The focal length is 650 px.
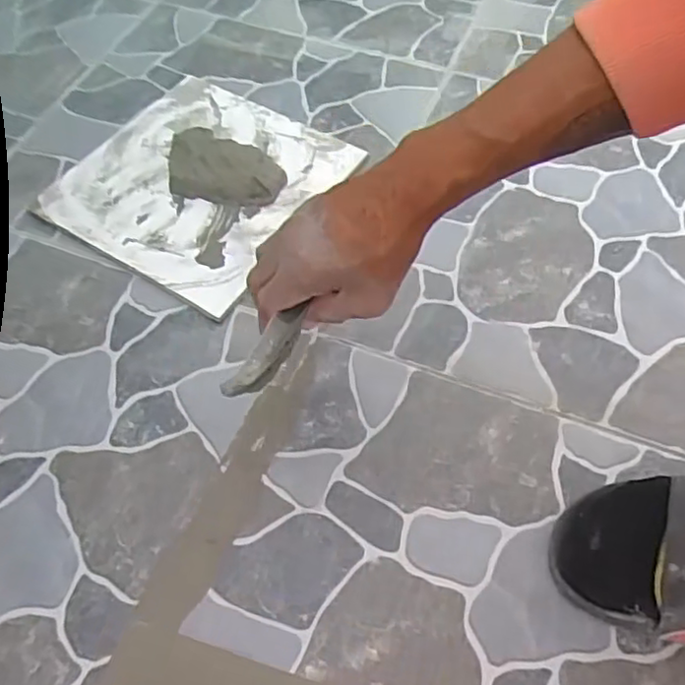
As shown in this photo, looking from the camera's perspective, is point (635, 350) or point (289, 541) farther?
point (635, 350)

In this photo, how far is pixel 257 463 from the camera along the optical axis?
1.679ft

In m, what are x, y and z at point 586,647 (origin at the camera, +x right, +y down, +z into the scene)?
(0.164, 0.205, 0.441)

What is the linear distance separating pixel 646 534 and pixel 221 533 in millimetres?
296

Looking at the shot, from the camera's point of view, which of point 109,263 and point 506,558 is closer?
point 506,558

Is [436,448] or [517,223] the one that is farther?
[517,223]

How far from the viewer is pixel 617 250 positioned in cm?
62.4

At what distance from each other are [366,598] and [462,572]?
0.071m

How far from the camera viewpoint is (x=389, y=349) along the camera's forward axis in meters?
0.574

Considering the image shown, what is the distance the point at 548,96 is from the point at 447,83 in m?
0.445

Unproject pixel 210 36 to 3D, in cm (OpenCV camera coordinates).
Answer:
(-15.6, -36.0, 77.1)

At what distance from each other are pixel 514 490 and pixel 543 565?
0.057m

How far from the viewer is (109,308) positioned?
0.586 metres

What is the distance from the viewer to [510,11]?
81.7 cm

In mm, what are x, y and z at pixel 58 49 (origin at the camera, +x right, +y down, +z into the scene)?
(-332, -342, 764)

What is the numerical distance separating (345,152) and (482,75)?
199 millimetres

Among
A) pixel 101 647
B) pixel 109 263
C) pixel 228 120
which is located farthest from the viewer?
pixel 228 120

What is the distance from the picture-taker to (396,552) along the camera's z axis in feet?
1.559

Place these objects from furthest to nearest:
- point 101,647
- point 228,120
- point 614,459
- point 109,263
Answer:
point 228,120
point 109,263
point 614,459
point 101,647

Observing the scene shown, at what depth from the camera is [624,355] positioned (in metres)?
0.560

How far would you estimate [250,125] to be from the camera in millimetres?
694

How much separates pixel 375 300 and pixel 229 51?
1.649 ft

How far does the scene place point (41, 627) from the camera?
45.0cm
